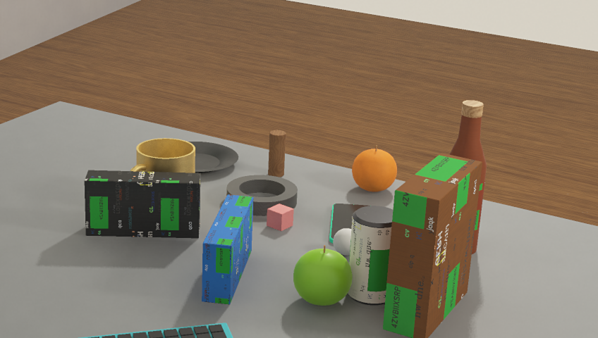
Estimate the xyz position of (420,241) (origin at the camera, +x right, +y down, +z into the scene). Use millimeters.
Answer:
(150, 89, 1336)

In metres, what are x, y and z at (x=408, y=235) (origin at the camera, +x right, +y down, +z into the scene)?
(0.136, 0.083, 1.341)

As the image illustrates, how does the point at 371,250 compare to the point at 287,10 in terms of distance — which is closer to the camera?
the point at 371,250

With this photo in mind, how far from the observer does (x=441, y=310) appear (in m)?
1.416

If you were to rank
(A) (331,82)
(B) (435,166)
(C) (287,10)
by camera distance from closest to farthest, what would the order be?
(B) (435,166) < (A) (331,82) < (C) (287,10)

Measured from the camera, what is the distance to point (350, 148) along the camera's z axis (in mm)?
4360

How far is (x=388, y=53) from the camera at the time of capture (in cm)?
575.1

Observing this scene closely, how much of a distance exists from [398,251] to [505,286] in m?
0.254

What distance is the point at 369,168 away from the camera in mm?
1797

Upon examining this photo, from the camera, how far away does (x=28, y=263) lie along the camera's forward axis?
1.529 meters

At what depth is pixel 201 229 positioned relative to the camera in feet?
5.451

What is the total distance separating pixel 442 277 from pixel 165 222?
1.488 feet

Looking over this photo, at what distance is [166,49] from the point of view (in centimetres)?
560.6

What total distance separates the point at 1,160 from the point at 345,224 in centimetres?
63.7

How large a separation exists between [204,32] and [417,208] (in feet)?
15.611

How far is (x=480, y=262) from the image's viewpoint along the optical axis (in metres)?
1.602

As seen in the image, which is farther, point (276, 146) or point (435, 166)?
point (276, 146)
